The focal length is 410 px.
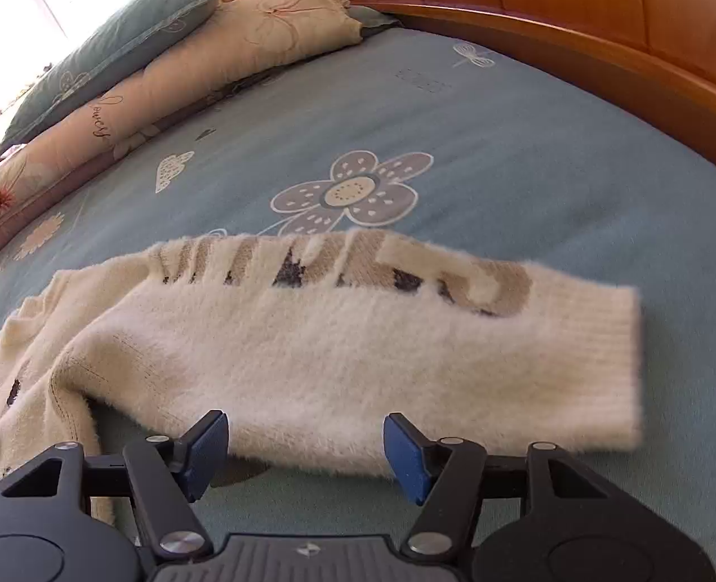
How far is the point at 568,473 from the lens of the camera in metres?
0.076

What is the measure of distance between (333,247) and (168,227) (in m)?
0.279

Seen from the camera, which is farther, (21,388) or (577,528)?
(21,388)

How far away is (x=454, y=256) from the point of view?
247mm

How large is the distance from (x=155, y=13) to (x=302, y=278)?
32.72 inches

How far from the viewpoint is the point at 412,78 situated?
536mm

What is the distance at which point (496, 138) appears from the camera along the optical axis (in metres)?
0.364

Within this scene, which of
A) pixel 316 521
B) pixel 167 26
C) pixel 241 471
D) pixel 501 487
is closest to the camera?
pixel 501 487

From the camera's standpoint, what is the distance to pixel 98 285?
380 mm

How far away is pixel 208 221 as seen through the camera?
431 millimetres

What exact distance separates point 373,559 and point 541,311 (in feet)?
0.592

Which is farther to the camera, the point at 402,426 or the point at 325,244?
the point at 325,244

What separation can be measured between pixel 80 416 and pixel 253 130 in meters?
0.480

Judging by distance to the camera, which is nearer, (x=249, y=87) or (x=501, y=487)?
(x=501, y=487)

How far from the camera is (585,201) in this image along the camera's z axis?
0.275 m

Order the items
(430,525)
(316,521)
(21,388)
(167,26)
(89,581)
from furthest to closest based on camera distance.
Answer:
(167,26) > (21,388) > (316,521) > (430,525) > (89,581)

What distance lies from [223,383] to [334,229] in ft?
0.530

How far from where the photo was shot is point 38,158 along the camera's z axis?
71.8cm

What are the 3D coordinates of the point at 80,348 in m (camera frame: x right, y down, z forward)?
(-0.196, 0.038, 0.250)

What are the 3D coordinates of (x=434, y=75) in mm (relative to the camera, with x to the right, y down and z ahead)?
(113, -299, 523)

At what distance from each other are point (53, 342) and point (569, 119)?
22.38 inches

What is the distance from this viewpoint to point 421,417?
181 millimetres

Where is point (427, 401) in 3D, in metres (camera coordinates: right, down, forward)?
(0.032, 0.049, 0.185)
